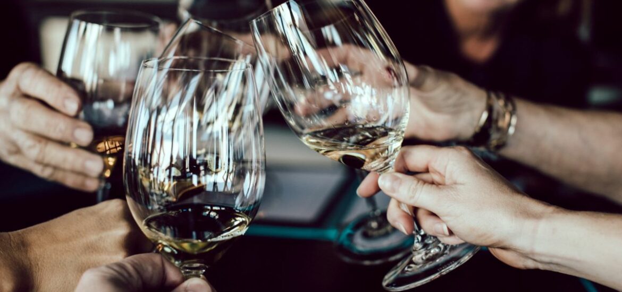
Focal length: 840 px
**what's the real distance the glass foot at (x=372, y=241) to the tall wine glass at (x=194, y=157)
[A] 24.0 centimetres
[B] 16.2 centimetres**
[A] 24.0 centimetres

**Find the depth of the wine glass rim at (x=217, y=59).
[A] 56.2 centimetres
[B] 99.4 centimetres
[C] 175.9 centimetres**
[A] 56.2 centimetres

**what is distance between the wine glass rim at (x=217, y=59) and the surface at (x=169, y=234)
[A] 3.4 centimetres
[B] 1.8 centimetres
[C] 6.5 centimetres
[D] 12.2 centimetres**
[D] 12.2 centimetres

